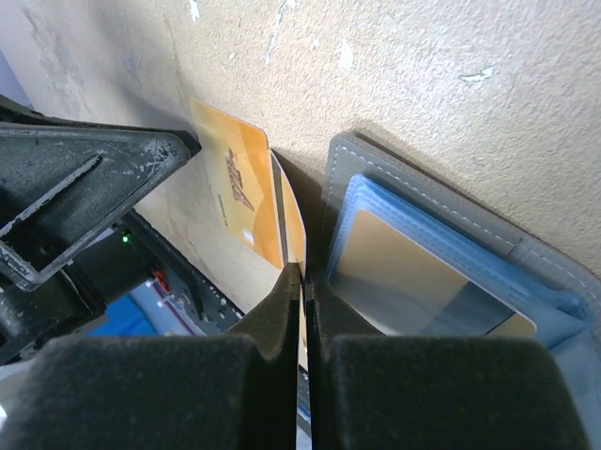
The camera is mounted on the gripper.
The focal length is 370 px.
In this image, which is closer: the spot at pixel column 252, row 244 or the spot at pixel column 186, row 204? the spot at pixel column 252, row 244
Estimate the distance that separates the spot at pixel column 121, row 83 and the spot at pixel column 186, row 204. 3.3 inches
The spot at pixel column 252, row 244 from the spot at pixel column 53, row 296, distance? 8.7 inches
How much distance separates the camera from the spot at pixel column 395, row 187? 4.1 inches
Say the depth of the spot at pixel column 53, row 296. 12.5 inches
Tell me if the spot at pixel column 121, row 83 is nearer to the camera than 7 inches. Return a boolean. false
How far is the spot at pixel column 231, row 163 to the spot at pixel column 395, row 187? 3.9 inches
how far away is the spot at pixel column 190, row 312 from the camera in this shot 15.9 inches
